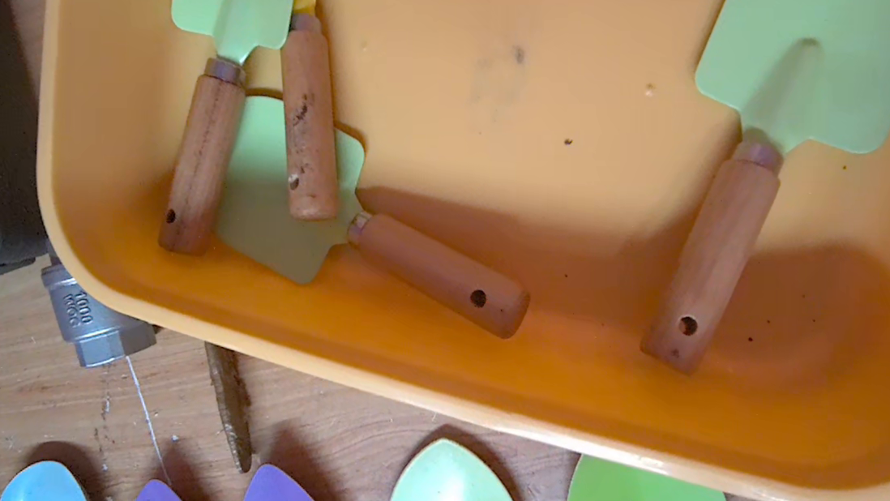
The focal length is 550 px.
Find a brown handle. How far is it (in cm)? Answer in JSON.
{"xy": [434, 269], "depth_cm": 23.5}
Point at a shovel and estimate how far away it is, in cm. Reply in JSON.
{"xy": [834, 16], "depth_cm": 21.2}
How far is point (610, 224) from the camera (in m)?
0.241
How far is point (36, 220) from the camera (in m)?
0.297
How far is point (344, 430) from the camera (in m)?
0.284
